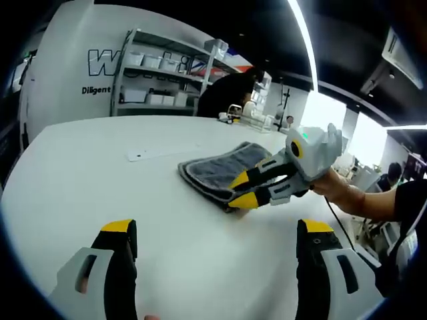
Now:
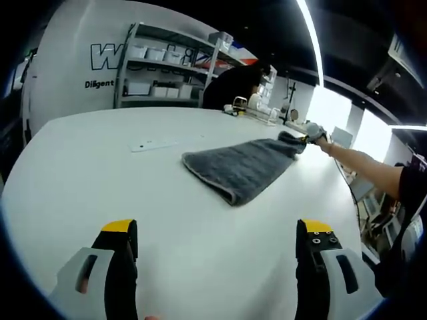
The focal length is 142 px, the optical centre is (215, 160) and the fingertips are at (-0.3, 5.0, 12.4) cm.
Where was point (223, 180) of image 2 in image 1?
[219, 188]
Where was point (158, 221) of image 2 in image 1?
[156, 229]
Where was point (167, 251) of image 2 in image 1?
[165, 258]
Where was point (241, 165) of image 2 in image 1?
[237, 173]
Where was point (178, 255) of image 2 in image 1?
[176, 261]
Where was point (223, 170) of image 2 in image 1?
[218, 178]
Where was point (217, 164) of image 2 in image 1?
[212, 172]
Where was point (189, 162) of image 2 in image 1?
[185, 171]
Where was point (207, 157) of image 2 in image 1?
[203, 165]
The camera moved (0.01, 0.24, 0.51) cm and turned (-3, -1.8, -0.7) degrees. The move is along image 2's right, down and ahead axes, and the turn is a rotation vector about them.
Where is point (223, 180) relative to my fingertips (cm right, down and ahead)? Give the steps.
Same point in image 1: (219, 188)
Lens distortion: small
Corrected for the turn = (219, 188) rotated by (3, 1.8, 0.7) degrees = (223, 180)
Disparity in x = 223 − 223 = 0 px, too small to triangulate
Depth by eye ≈ 27.7 cm
Right of the camera = (x − centre x) × depth / focal length = (223 − 215) × 27.7 / 142 = 1.6 cm
Down from the camera = (y − centre y) × depth / focal length = (180 − 160) × 27.7 / 142 = 3.9 cm
Offset = (right, down, depth) − fingertips = (1.6, 3.9, 27.7) − (-0.3, 5.0, 12.4) = (1.9, -1.1, 15.3) cm
Between the fingers? no
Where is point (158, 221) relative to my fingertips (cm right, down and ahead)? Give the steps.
Same point in image 1: (156, 229)
Lens distortion: too large to triangulate
Depth by eye ≈ 16.7 cm
Right of the camera ≈ -7.7 cm
Down from the camera ≈ 8.3 cm
Offset = (right, down, depth) − fingertips = (-7.7, 8.3, 16.7) − (-0.3, 5.0, 12.4) = (-7.4, 3.3, 4.3) cm
Between the fingers? no
